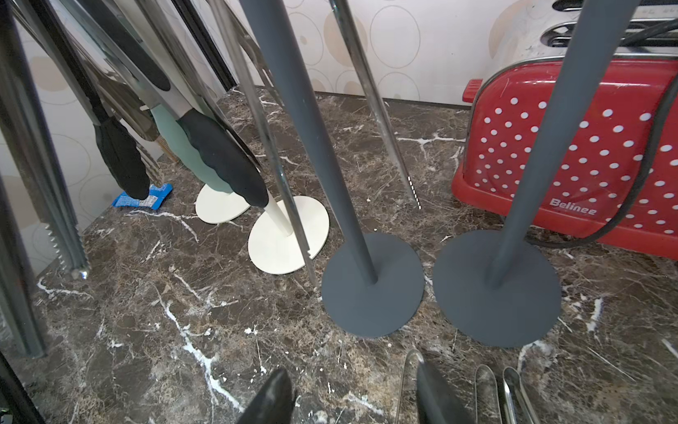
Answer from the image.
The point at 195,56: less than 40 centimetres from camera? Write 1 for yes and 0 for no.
0
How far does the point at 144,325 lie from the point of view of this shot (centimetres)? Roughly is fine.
43 centimetres
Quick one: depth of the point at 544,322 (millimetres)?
283 millimetres
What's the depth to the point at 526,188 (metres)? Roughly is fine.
0.19 metres
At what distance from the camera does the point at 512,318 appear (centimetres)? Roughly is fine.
29 centimetres
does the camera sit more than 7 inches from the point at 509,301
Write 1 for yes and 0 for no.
1
